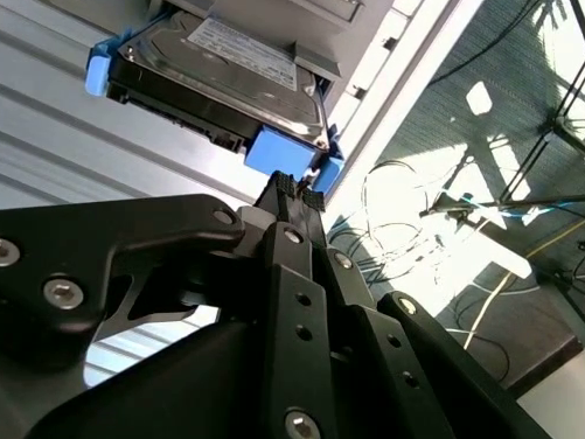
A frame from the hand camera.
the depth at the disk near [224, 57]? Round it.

24 cm.

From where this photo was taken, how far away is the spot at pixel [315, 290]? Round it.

10 cm.

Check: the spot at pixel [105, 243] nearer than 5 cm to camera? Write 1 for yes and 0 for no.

0

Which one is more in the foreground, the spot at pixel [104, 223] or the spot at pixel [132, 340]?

The spot at pixel [104, 223].

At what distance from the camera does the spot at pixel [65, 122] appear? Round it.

36 cm.

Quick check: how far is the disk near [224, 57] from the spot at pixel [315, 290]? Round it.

17 cm.

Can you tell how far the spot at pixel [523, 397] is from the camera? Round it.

169 cm.

